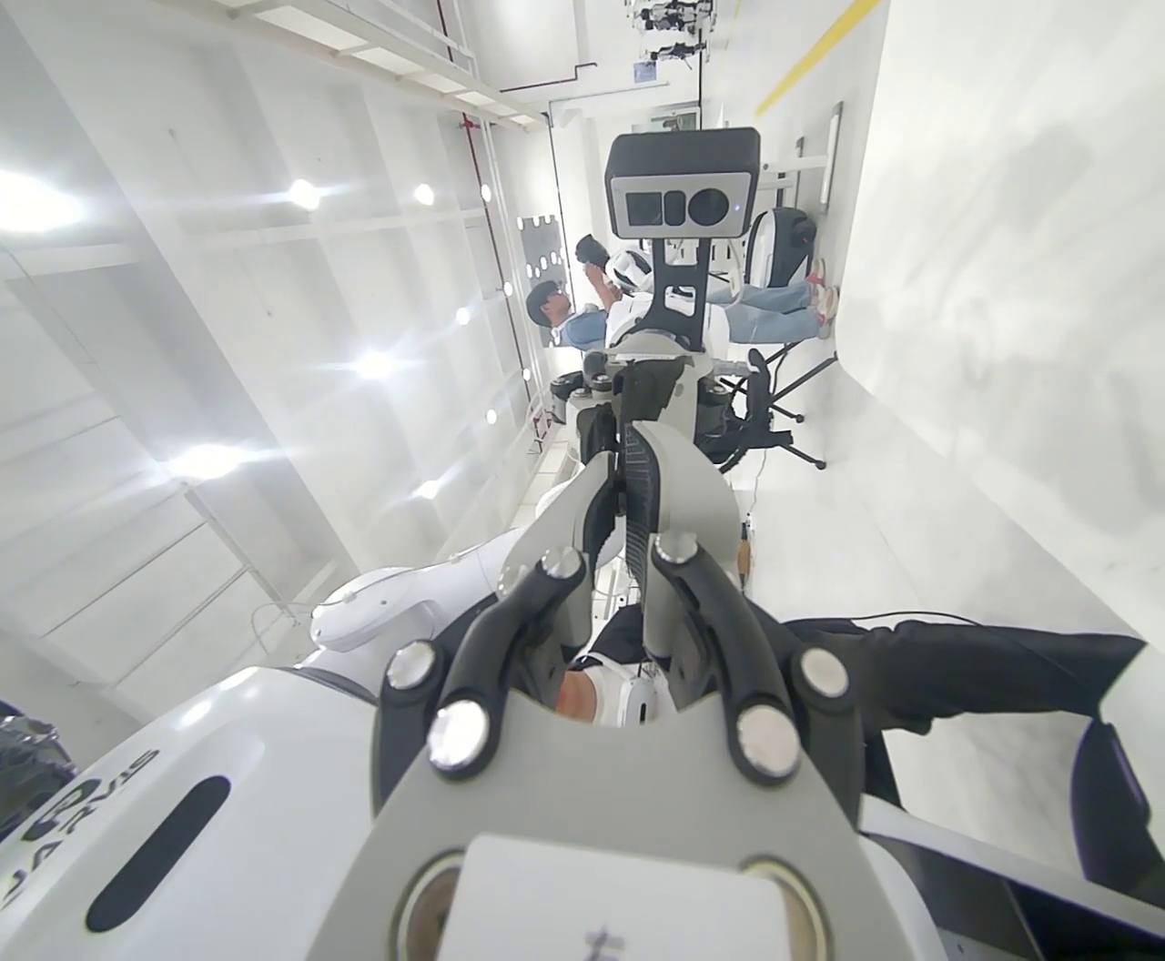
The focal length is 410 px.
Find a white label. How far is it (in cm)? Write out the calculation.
Position in the image: (528, 899)
Opposite edges: (455, 898), (781, 898)
Span in the image = 781 − 455 = 326 px
Physical span ≈ 3.5 cm
Depth = focal length × physical span ÷ span in the image = 410 × 3.5 ÷ 326 = 4.4 cm
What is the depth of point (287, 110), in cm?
354.5
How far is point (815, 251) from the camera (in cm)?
252.1
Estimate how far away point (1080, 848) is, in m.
0.486
